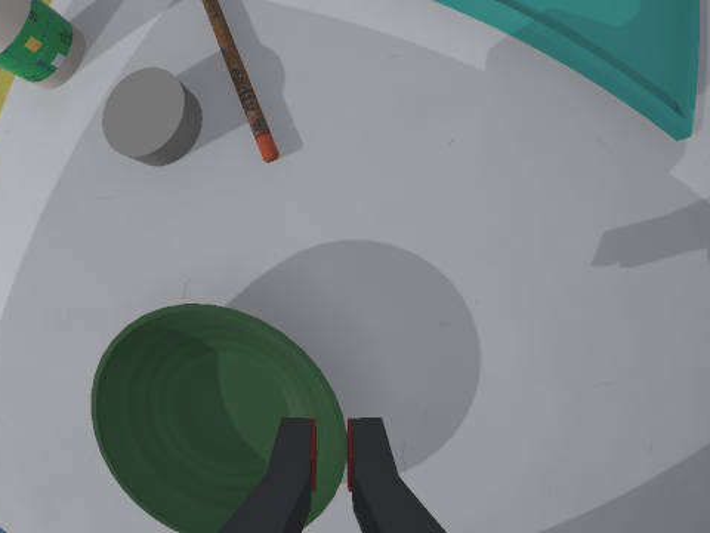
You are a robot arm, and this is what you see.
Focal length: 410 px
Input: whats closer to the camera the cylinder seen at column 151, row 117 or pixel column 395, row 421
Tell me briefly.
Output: The cylinder seen at column 151, row 117 is closer.
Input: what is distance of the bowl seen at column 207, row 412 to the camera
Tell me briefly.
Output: Close to 19.9 cm.
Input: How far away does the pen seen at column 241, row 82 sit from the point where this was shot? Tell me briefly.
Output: It's roughly 18.8 cm from the lens.
